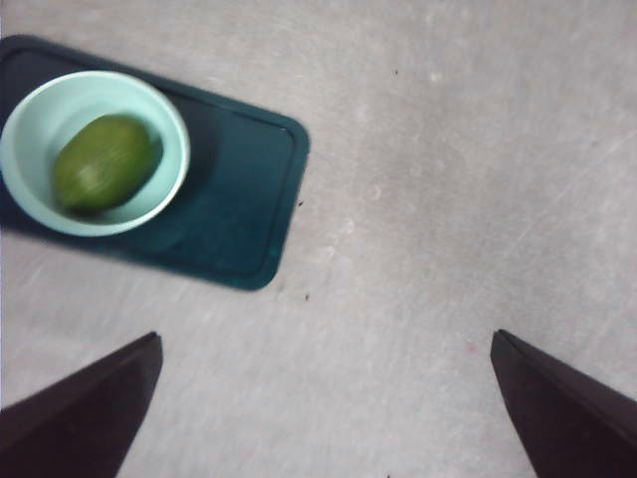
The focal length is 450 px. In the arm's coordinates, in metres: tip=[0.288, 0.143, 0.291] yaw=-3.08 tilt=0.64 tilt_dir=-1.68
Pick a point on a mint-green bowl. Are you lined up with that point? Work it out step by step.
Mint-green bowl: at (56, 110)
Spot straight below the gripper: (285, 351)
Gap right in the image ≈ -0.180 m
Gap up in the image ≈ 0.172 m
Image right, in the arm's axes = (cos(yaw), sin(yaw)) = (cos(-3.08), sin(-3.08)) = (-0.998, -0.062)
Image up, in the arm's axes = (-sin(yaw), cos(yaw)) = (0.062, -0.998)
Move = gap right × image right + gap up × image up = -0.180 × (-0.998, -0.062) + 0.172 × (0.062, -0.998) = (0.190, -0.160) m
Target = tip + move = (0.288, 0.143) + (0.190, -0.160) = (0.478, -0.017) m
Distance to move = √(0.190² + (-0.160)²) = 0.248 m
Lined up (within 0.02 m)? 0.248 ≥ 0.02, so no
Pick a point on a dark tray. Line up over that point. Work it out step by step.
Dark tray: at (222, 229)
Spot straight below the gripper: (285, 351)
Gap right in the image ≈ -0.058 m
Gap up in the image ≈ 0.100 m
Image right, in the arm's axes = (cos(yaw), sin(yaw)) = (cos(-3.08), sin(-3.08)) = (-0.998, -0.062)
Image up, in the arm's axes = (-sin(yaw), cos(yaw)) = (0.062, -0.998)
Move = gap right × image right + gap up × image up = -0.058 × (-0.998, -0.062) + 0.100 × (0.062, -0.998) = (0.064, -0.096) m
Target = tip + move = (0.288, 0.143) + (0.064, -0.096) = (0.352, 0.047) m
Distance to move = √(0.064² + (-0.096)²) = 0.115 m
Lined up already (within 0.02 m)? 0.115 ≥ 0.02, so no
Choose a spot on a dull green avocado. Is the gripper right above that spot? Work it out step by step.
Dull green avocado: at (103, 166)
Spot straight below the gripper: (285, 351)
Gap right in the image ≈ -0.138 m
Gap up in the image ≈ 0.126 m
Image right, in the arm's axes = (cos(yaw), sin(yaw)) = (cos(-3.08), sin(-3.08)) = (-0.998, -0.062)
Image up, in the arm's axes = (-sin(yaw), cos(yaw)) = (0.062, -0.998)
Move = gap right × image right + gap up × image up = -0.138 × (-0.998, -0.062) + 0.126 × (0.062, -0.998) = (0.146, -0.117) m
Target = tip + move = (0.288, 0.143) + (0.146, -0.117) = (0.434, 0.026) m
Distance to move = √(0.146² + (-0.117)²) = 0.187 m
Lined up (within 0.02 m)? 0.187 ≥ 0.02, so no
